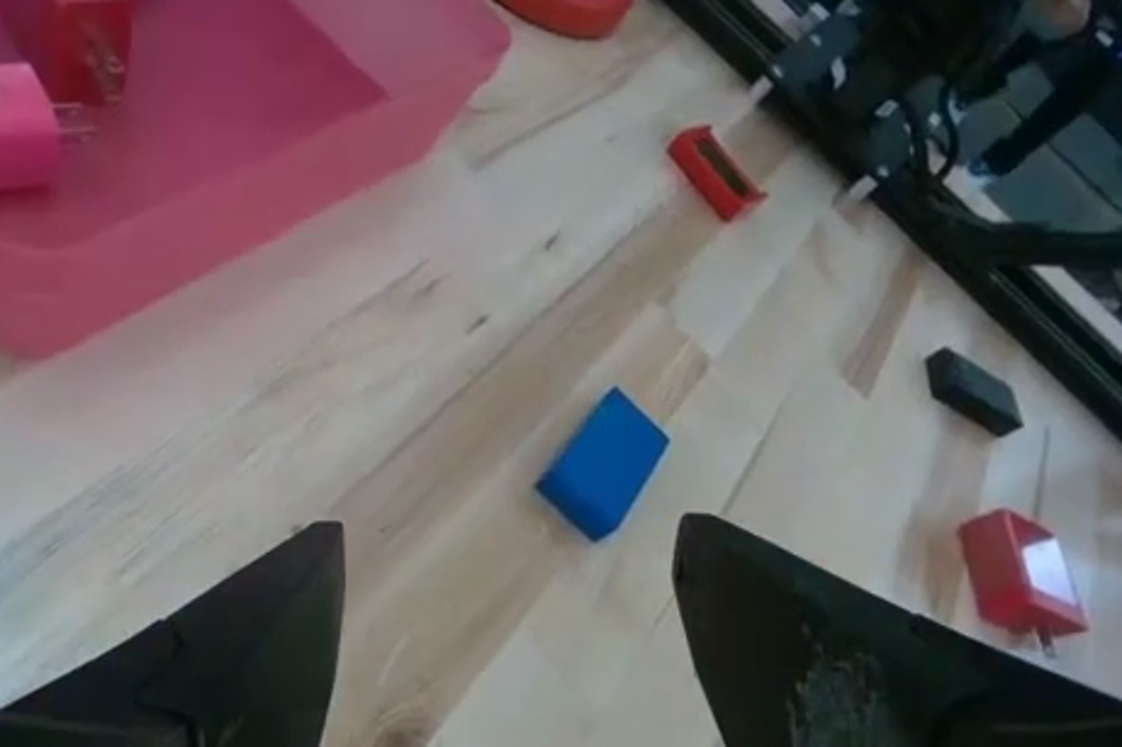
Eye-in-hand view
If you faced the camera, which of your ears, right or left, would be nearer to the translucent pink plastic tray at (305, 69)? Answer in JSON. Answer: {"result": "right"}
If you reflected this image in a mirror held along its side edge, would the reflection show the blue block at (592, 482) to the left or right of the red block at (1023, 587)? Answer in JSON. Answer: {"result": "right"}
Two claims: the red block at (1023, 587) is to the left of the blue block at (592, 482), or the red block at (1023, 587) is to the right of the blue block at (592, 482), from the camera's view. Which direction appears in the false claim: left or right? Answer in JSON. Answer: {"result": "left"}
